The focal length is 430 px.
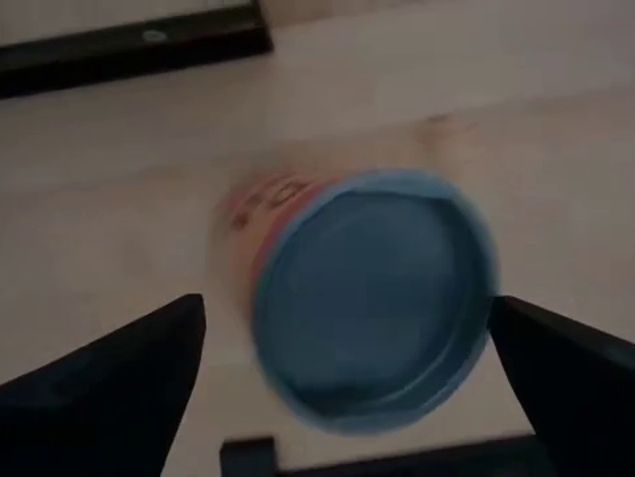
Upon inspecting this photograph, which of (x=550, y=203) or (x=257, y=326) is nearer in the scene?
(x=257, y=326)

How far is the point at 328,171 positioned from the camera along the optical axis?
0.189 m

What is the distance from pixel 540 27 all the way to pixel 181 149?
0.529ft

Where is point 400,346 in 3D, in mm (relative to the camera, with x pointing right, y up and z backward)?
(23, -29, -117)

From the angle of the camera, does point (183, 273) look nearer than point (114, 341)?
No

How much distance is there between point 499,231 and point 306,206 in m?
0.123

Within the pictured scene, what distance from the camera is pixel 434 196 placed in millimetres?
107

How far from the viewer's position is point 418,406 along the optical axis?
0.114 meters

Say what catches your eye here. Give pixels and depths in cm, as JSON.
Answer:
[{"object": "can", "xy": [373, 298], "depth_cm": 11.4}]

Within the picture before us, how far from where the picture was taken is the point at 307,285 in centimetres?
11.2

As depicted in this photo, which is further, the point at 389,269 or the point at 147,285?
the point at 147,285

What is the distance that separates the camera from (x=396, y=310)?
115mm

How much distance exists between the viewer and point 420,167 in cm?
18.8

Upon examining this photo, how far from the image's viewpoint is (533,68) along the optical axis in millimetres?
182

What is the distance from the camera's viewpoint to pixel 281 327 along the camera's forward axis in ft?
0.373

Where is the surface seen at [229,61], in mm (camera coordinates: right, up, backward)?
(-37, 75, -181)

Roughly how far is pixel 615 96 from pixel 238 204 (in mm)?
169

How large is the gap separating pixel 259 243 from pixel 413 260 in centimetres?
4.1
